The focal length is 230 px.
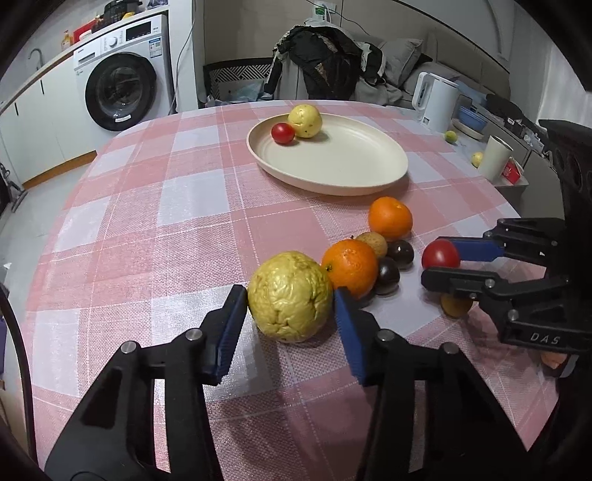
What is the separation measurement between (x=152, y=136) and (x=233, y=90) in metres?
1.486

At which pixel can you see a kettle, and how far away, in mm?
(435, 100), 624 mm

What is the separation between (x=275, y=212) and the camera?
0.668ft

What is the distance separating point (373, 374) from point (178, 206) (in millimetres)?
211

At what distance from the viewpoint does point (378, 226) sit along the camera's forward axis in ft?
0.575

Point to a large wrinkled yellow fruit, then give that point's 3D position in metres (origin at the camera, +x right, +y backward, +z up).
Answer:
(289, 296), at (0.000, -0.105, -0.031)

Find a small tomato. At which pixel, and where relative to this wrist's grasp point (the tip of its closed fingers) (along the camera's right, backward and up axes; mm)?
[283,133], offset (-7, -140, 160)

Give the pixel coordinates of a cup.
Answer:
(494, 157)

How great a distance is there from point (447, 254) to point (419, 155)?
9.83 inches

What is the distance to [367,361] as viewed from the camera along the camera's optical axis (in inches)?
2.60

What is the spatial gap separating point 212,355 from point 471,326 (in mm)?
188

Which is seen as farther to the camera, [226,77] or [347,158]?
[226,77]

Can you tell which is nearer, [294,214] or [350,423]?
[350,423]

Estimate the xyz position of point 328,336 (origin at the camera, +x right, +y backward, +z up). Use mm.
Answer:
(25, -131, -66)

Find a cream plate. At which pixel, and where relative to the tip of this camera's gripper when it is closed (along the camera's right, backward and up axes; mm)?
(355,167), offset (80, -128, 113)

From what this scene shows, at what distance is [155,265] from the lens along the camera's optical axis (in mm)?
158

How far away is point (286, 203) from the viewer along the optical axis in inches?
8.39

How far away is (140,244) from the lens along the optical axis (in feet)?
0.560

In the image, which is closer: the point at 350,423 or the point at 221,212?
the point at 350,423

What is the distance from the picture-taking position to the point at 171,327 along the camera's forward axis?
12.8 cm

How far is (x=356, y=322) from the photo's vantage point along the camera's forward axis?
0.286 ft

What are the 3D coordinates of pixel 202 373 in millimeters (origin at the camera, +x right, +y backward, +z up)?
(-29, -62, -47)
